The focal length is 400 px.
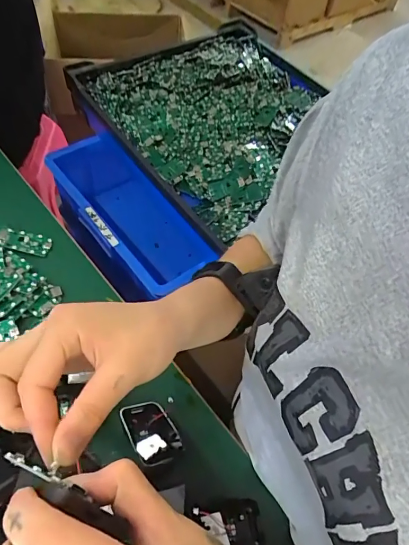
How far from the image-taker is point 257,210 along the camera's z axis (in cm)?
67.9

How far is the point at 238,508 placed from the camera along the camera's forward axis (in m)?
0.356

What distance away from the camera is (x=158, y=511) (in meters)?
0.194

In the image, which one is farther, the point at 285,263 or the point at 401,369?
the point at 285,263

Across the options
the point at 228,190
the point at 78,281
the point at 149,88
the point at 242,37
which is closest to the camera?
the point at 78,281

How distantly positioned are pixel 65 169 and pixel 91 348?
67.3 cm

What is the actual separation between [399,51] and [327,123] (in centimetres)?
5.6

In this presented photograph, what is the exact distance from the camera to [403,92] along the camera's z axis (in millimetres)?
224

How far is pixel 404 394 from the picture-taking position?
206 mm

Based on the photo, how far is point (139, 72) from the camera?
2.804 feet

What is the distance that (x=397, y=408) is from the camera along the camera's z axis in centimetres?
21.1

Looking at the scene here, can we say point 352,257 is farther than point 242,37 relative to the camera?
No

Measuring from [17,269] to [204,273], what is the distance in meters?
0.251

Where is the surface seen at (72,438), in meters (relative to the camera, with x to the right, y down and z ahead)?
(-0.068, 0.086, 0.210)

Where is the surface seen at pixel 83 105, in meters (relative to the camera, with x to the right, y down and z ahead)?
(-0.233, -0.322, 0.779)

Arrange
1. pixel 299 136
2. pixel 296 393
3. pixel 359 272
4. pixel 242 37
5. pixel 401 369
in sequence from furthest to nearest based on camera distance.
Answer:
pixel 242 37 > pixel 299 136 > pixel 296 393 > pixel 359 272 > pixel 401 369

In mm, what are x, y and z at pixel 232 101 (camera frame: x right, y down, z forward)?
(59, -364, 861)

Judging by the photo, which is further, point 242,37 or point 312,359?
point 242,37

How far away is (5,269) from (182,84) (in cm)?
57.9

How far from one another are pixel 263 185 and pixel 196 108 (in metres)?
0.260

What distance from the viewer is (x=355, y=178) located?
242 millimetres

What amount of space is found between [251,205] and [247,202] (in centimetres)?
1.4

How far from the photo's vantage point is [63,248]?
52.1 cm
